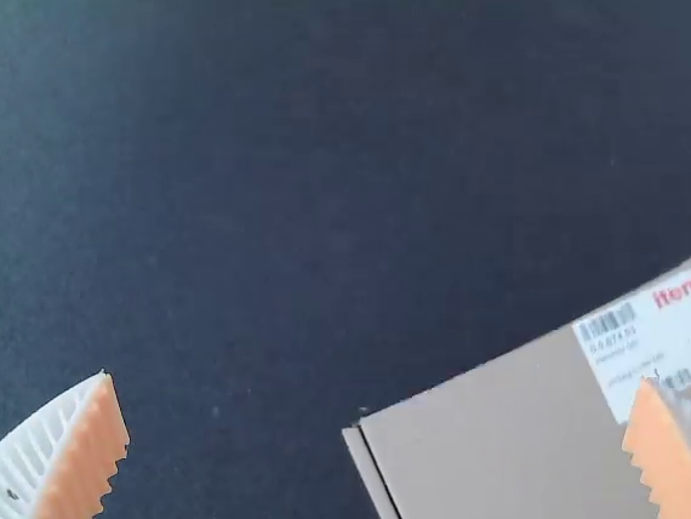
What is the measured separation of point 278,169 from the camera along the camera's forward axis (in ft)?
1.317

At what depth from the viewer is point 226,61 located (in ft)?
1.476

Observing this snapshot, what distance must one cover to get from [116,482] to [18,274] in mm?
160

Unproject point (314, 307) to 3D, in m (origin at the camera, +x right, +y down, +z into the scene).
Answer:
(-0.017, 0.026, 0.359)

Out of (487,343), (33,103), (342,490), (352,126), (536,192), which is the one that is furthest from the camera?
(33,103)

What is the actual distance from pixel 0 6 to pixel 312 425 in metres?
0.545

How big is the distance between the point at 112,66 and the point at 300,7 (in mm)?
152

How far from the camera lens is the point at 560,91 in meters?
0.403

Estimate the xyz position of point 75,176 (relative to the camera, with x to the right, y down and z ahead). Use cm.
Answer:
(-18.7, -5.9, 42.4)

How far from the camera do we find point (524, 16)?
0.437 metres

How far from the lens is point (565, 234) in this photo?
36.0cm

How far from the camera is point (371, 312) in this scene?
0.354 meters

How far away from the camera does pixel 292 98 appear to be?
0.425 metres

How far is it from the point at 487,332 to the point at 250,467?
14.1 centimetres

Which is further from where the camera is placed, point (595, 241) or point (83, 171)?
point (83, 171)

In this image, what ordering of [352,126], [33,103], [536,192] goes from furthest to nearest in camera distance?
[33,103] > [352,126] > [536,192]

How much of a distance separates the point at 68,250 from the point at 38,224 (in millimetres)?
39

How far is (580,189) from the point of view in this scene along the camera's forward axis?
0.371 m

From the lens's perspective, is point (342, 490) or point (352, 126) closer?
point (342, 490)

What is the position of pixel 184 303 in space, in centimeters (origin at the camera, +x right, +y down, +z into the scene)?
(-9.1, 2.5, 36.9)

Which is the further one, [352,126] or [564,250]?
[352,126]

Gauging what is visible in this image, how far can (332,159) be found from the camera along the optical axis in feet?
1.311

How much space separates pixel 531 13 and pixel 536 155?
5.08 inches
